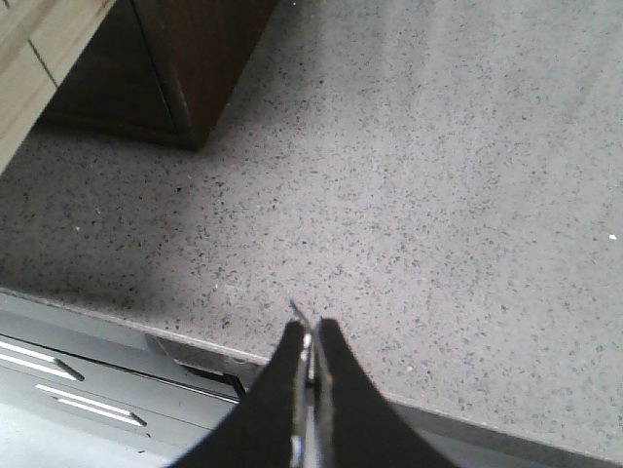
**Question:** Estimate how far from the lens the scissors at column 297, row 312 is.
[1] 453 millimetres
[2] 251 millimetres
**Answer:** 2

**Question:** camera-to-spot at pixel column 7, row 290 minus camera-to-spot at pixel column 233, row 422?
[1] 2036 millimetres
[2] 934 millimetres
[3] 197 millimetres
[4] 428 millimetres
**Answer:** 3

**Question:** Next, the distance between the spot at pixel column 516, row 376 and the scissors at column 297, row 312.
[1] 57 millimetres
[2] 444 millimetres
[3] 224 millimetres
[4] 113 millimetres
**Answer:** 4

